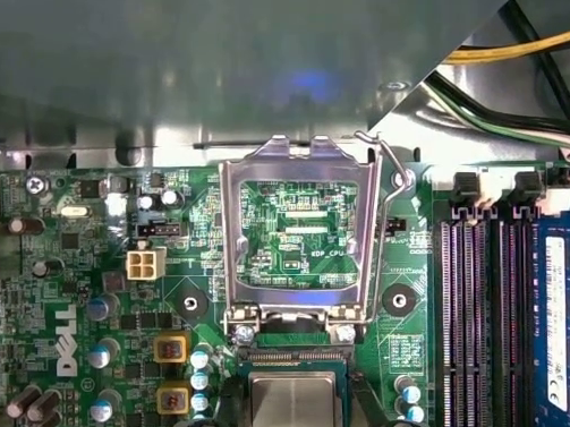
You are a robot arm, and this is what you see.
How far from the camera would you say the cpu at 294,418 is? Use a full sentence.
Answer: Relative to the camera, the cpu at 294,418 sits at a depth of 15.2 centimetres.
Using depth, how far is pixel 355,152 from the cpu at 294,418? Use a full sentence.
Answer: Taking depth into account, pixel 355,152 and the cpu at 294,418 are 9.7 centimetres apart.
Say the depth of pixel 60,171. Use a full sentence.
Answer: From the viewpoint of this photo, pixel 60,171 is 16.1 centimetres away.
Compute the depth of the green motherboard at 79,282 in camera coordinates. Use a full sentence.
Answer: The photo places the green motherboard at 79,282 at a depth of 16.1 centimetres.
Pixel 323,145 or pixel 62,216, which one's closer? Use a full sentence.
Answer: Between pixel 62,216 and pixel 323,145, the lens is nearest to pixel 323,145.
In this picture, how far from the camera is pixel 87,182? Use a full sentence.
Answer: The camera is separated from pixel 87,182 by 16.1 centimetres.
